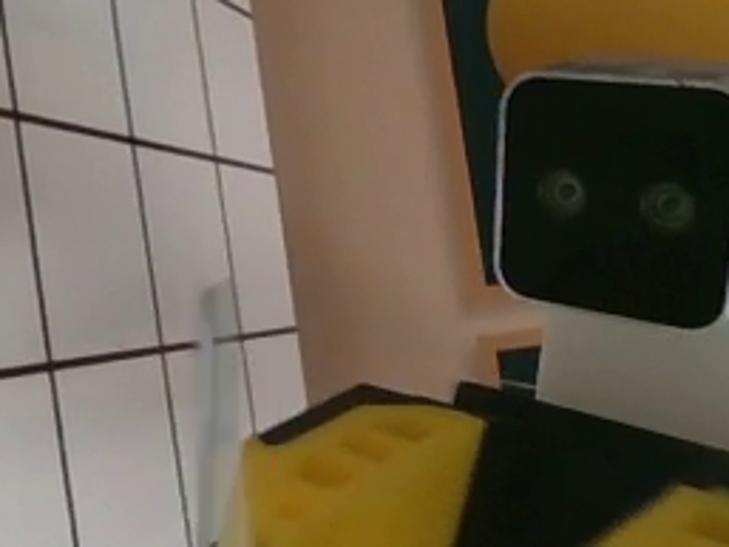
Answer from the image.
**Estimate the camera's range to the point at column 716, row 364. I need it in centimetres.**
19.8 cm

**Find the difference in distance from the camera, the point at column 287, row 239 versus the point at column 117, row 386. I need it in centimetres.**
28.1 cm

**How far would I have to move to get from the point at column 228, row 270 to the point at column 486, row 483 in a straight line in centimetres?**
44.3 cm

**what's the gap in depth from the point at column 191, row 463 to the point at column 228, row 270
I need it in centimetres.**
8.5 cm

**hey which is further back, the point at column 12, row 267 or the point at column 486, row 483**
The point at column 12, row 267

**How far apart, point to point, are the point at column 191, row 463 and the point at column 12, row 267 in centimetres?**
16.1 cm

